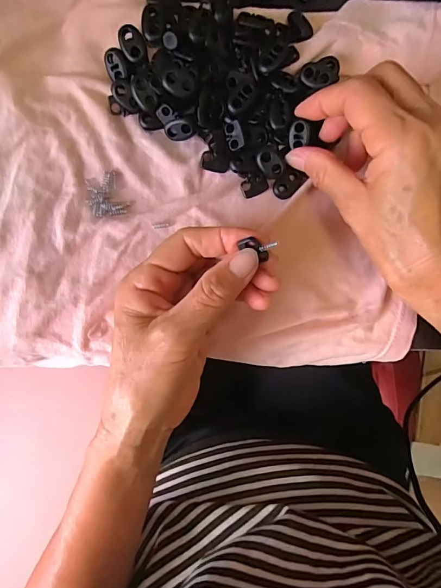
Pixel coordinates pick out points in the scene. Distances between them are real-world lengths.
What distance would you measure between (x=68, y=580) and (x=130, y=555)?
0.041 m

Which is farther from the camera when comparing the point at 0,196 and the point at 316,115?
the point at 0,196

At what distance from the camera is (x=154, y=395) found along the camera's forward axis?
19.7cm

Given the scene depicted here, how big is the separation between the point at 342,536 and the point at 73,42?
379mm

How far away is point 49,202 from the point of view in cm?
24.6

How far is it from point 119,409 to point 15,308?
10.1cm

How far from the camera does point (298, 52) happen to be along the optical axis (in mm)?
241

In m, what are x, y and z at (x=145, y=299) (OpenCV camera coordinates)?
(-0.041, 0.003, 0.206)

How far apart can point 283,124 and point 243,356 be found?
15.4 cm

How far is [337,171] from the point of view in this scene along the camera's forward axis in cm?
21.5

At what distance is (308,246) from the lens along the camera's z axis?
253mm

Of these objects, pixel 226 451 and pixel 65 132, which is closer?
pixel 65 132

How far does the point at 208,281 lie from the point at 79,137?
13.9 centimetres

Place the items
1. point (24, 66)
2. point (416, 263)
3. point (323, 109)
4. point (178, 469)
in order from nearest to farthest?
point (416, 263), point (323, 109), point (24, 66), point (178, 469)

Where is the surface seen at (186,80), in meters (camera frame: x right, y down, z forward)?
(-0.022, -0.136, 0.241)

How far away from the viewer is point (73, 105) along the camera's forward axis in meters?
0.246

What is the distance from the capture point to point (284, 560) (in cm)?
24.0

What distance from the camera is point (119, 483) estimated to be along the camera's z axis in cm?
22.3

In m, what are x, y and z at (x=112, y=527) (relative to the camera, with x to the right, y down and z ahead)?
(-0.068, 0.149, 0.241)

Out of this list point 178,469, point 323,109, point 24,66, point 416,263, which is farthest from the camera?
point 178,469

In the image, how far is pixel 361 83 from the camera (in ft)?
0.629

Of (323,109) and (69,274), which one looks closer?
(323,109)

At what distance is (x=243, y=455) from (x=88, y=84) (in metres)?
0.304
